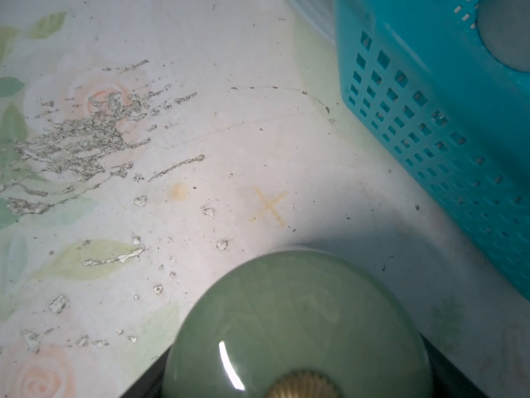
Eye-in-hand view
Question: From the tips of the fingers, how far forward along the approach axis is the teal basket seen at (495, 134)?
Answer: 17 mm

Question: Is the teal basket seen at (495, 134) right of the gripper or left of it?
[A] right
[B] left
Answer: [A]

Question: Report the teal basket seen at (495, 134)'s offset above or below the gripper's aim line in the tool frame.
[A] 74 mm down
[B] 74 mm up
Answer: [B]

